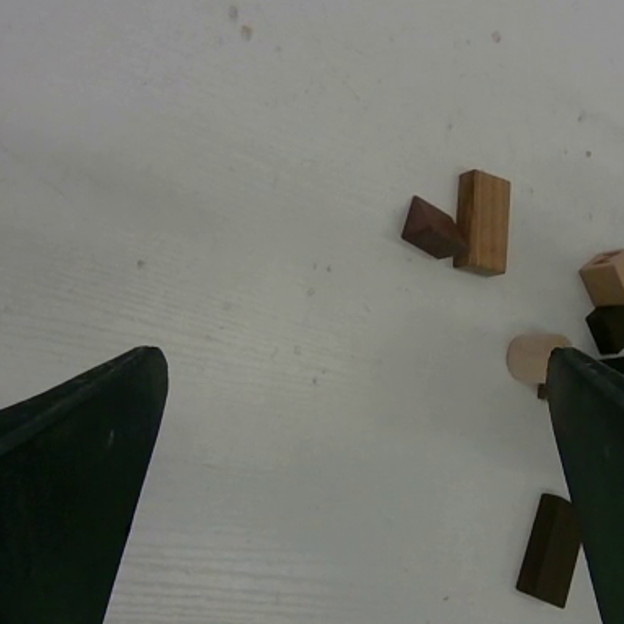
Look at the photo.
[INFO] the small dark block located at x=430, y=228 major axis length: 3.7 centimeters.
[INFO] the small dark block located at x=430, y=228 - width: 2.4 centimeters.
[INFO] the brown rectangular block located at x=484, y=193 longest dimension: 6.1 centimeters.
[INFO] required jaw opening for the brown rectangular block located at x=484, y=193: 3.1 centimeters.
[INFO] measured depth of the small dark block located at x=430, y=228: 34.7 centimeters.
